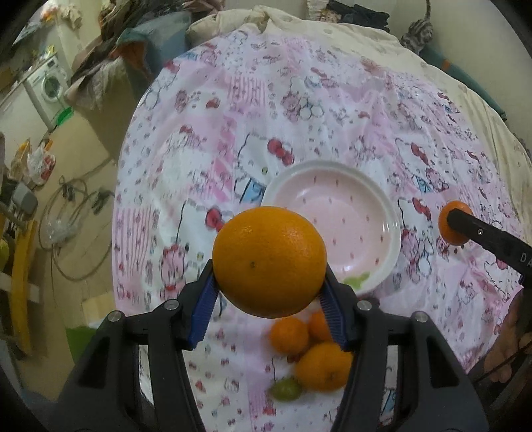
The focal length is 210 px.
Relative to the camera, the pink plate sits at a depth of 0.281m.
To grasp the big orange at pixel [268, 252], the gripper must open about 0.056m.
Comparing the pink cartoon-print cloth with the big orange at pixel [268, 252], the object at greater depth is the pink cartoon-print cloth.
In the real scene, the big orange at pixel [268, 252] and the pink cartoon-print cloth at pixel [248, 105] are separated by 0.349m, point to point.
